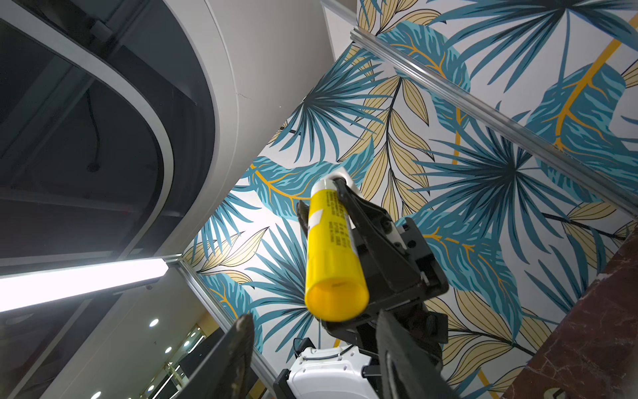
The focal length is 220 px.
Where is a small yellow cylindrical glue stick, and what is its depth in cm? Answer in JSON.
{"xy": [337, 295], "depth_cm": 9.3}
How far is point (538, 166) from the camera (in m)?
0.66
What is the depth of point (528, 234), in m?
0.64
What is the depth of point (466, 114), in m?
0.71
